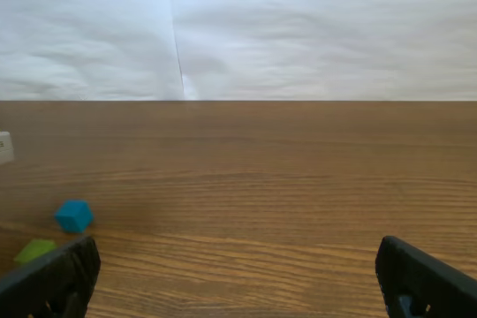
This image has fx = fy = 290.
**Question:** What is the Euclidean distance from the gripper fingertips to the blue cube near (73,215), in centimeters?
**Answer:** 29.9 cm

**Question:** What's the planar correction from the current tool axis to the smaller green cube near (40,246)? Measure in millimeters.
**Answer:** Left by 200 mm, down by 138 mm

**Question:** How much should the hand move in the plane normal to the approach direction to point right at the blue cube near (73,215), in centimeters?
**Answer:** Left by 19.1 cm, down by 13.7 cm

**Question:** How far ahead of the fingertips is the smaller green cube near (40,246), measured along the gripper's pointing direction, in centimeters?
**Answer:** 13.7 cm

